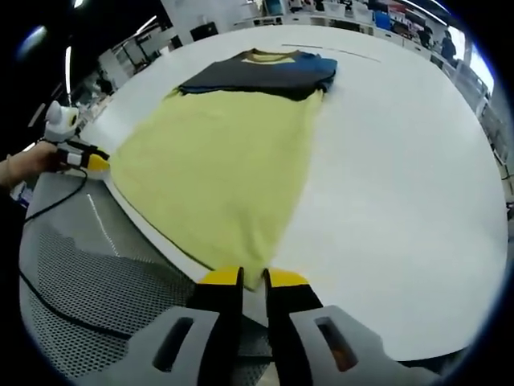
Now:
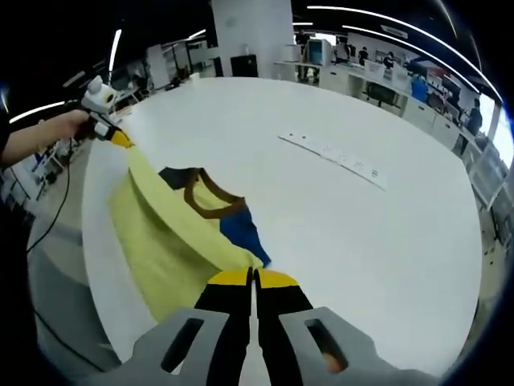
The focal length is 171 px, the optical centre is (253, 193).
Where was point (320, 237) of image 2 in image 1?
[355, 74]
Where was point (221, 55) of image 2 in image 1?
[178, 32]
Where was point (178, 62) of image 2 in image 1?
[133, 58]
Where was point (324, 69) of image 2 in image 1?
[286, 17]
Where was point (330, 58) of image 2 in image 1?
[288, 7]
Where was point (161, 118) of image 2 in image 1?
[154, 76]
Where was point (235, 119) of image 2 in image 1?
[236, 47]
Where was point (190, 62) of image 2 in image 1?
[145, 54]
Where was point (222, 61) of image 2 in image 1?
[181, 37]
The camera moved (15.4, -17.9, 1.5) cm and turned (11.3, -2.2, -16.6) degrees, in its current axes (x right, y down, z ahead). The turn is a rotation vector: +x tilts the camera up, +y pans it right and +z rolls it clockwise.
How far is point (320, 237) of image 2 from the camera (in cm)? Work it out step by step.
In image 1: (355, 74)
Lens distortion: too large to triangulate
Estimated depth ≈ 23.0 cm
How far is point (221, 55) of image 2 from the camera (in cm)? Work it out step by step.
In image 1: (178, 32)
Lens distortion: too large to triangulate
Estimated depth ≈ 241.4 cm
